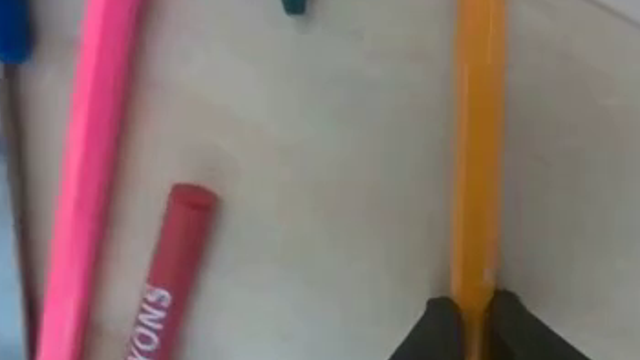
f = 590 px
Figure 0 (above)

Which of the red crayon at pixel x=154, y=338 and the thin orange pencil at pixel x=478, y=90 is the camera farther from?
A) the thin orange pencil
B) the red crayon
B)
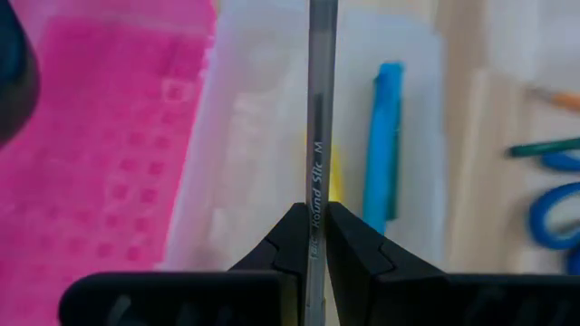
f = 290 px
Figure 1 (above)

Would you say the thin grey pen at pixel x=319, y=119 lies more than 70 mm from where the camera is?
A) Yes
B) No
A)
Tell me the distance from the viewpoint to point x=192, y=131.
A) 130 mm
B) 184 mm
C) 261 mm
B)
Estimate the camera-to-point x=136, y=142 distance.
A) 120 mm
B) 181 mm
B)
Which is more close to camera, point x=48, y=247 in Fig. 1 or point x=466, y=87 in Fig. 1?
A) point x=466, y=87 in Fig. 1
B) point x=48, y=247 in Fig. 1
B)
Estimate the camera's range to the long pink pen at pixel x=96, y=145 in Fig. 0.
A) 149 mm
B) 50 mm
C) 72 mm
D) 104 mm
D)
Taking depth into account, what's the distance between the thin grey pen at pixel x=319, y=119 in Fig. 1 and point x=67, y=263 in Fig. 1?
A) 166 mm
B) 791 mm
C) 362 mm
A)
